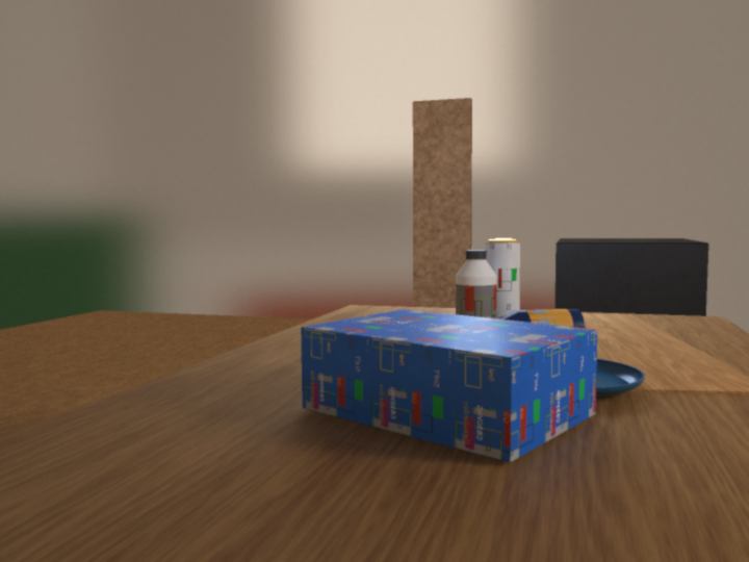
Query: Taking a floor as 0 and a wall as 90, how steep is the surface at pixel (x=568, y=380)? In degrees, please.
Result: 90
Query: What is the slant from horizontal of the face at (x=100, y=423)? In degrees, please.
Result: 0
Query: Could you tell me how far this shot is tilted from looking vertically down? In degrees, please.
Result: 85
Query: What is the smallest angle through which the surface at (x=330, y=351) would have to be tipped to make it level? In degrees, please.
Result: 90
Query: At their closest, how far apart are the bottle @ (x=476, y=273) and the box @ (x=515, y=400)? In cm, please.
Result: 27.5
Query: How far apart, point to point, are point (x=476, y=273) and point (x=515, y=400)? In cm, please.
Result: 49.9
